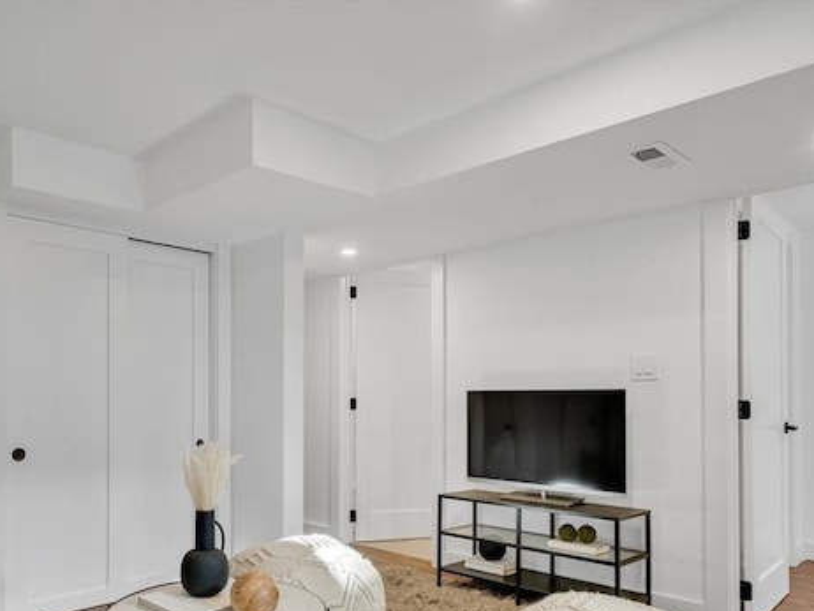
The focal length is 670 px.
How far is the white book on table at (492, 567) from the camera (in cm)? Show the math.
Opposite edges: (463, 564), (515, 568)
Real size ≈ 29.9 cm
Apparent size = √((515 - 463)² + (568 - 564)²) = 52 px
Distance from the camera = focal length · real size / apparent size = 670 · 29.9 / 52 = 385.2 cm
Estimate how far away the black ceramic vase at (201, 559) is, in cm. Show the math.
Opposite edges: (205, 510), (204, 598)
Real size ≈ 30.4 cm
Apparent size = √((205 - 204)² + (598 - 510)²) = 88 px
Distance from the camera = focal length · real size / apparent size = 670 · 30.4 / 88 = 231.5 cm
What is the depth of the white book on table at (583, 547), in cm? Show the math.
Opposite edges: (547, 545), (611, 550)
Real size ≈ 33.2 cm
Apparent size = √((611 - 547)² + (550 - 545)²) = 64 px
Distance from the camera = focal length · real size / apparent size = 670 · 33.2 / 64 = 347.6 cm
